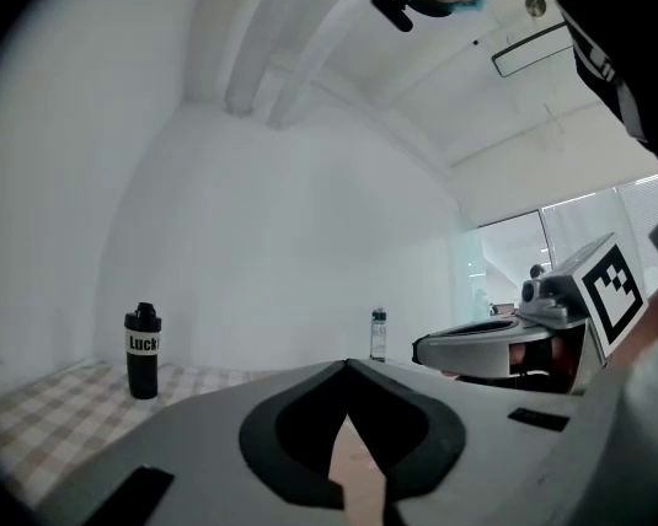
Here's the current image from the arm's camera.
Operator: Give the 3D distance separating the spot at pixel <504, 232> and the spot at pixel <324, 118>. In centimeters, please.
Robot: 259.1cm.
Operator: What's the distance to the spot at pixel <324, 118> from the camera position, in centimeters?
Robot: 106.0cm.
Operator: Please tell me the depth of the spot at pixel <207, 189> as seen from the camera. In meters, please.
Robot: 0.637m.
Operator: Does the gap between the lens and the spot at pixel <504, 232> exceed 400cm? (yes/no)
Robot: No.
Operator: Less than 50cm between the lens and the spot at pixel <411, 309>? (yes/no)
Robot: No.
